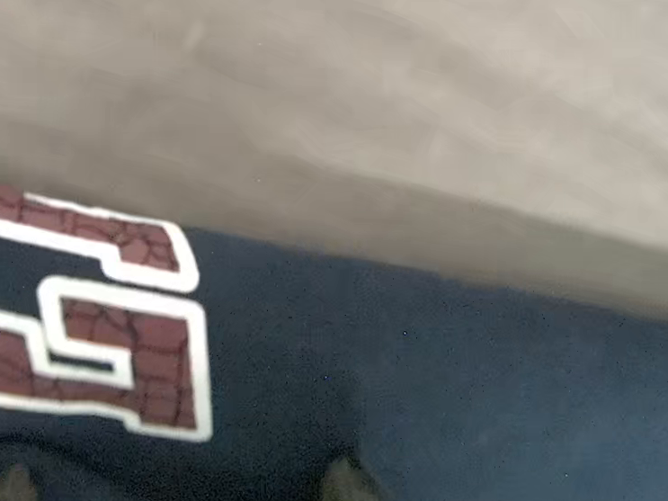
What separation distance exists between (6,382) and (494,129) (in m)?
0.089

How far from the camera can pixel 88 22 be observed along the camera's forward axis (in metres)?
0.082

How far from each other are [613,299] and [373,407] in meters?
0.052

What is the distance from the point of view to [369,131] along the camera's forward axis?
0.340ft

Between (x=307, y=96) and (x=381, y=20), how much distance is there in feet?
0.055

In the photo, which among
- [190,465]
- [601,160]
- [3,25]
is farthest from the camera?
[601,160]

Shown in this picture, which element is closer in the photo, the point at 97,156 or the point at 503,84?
the point at 97,156

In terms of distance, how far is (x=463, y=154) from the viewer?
0.365 feet

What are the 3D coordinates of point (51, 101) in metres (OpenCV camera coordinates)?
(-0.042, -0.021, 0.082)

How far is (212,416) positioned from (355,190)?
0.136 feet

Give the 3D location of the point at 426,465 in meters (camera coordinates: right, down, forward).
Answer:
(0.013, 0.031, 0.110)

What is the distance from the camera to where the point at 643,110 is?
4.86 inches

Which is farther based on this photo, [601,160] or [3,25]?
[601,160]

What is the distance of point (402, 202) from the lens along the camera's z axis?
0.109m

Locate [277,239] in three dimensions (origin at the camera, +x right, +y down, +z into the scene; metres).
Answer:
(-0.010, -0.002, 0.101)

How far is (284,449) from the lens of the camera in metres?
0.103

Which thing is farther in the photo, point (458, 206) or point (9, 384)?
point (458, 206)

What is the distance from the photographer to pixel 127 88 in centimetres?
8.6

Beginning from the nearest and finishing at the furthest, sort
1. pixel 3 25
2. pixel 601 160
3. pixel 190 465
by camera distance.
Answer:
pixel 3 25
pixel 190 465
pixel 601 160

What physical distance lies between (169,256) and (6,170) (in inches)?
1.10

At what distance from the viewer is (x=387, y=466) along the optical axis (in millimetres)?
109

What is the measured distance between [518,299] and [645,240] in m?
0.031

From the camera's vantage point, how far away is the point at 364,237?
10.7 cm
